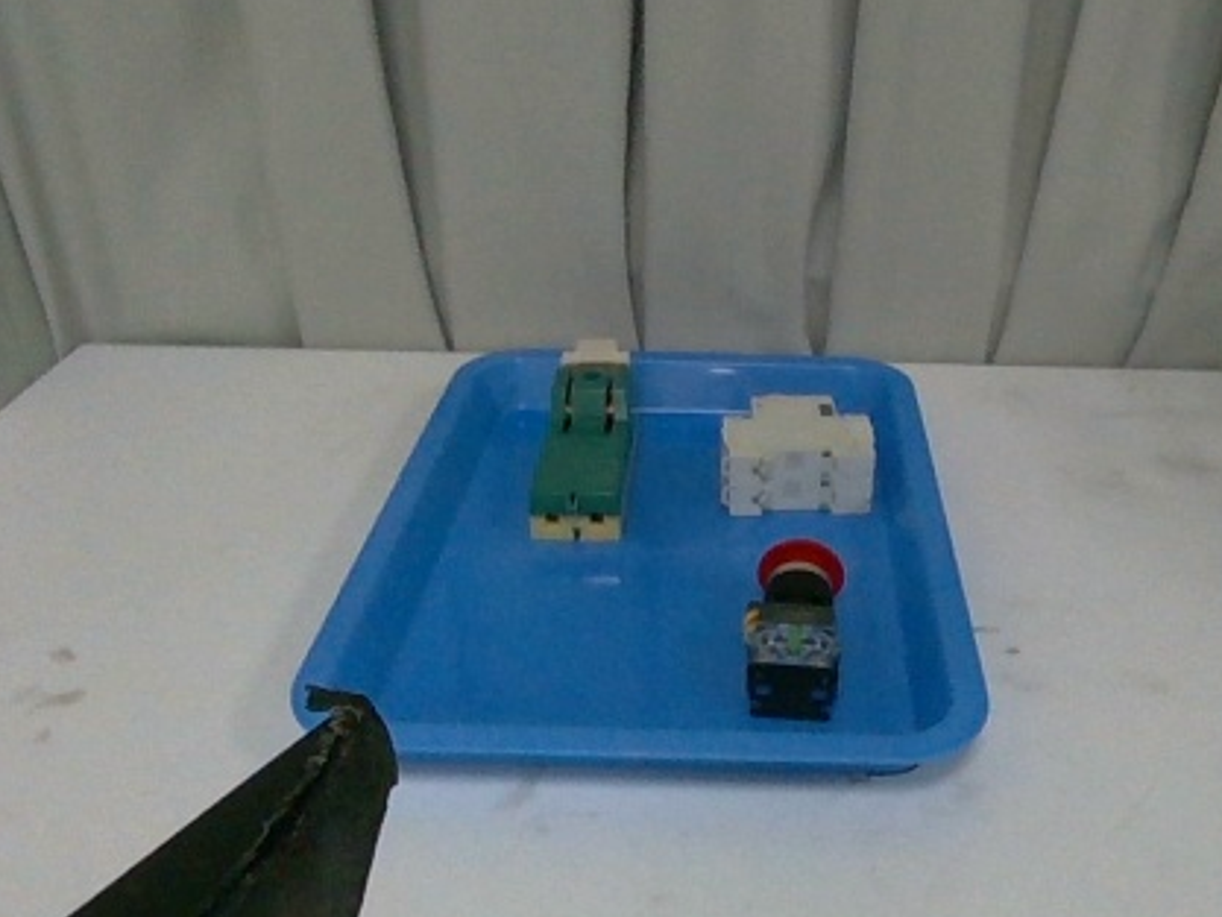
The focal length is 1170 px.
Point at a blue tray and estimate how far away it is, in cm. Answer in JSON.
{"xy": [479, 637], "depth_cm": 51.4}
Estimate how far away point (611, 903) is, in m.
0.398
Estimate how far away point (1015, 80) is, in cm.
64.0
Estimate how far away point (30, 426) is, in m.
0.666
